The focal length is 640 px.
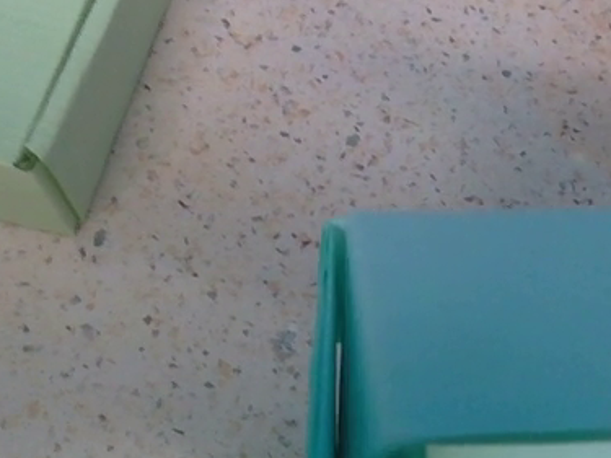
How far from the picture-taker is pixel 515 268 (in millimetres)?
67

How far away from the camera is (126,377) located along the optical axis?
179mm

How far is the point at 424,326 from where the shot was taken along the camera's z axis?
0.199 ft

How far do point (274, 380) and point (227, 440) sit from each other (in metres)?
0.021

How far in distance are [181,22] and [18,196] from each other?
0.087 meters

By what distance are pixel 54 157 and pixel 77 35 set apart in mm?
34

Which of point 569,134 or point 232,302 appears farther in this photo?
point 569,134

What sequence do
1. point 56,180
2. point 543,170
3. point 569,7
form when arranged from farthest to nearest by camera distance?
point 569,7, point 543,170, point 56,180

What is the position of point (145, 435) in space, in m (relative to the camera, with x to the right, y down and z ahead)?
(-0.044, 0.057, 0.173)

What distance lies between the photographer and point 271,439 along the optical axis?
6.88 inches

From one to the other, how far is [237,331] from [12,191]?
7.1cm

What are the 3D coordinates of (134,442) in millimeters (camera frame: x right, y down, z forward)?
(-47, 59, 172)

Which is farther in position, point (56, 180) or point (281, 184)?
point (281, 184)

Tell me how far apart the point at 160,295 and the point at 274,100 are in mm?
75

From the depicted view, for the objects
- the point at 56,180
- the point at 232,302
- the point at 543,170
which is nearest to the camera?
the point at 56,180

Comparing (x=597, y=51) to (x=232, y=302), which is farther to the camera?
(x=597, y=51)

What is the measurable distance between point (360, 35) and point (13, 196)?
0.126m

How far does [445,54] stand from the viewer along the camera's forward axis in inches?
8.93

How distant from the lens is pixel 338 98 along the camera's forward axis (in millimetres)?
217

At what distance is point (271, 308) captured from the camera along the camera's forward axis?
18.9 cm

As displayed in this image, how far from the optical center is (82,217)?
19.0cm

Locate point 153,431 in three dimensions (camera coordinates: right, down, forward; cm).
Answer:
(-4.2, 5.6, 17.4)

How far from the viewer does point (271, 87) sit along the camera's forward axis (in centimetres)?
21.7
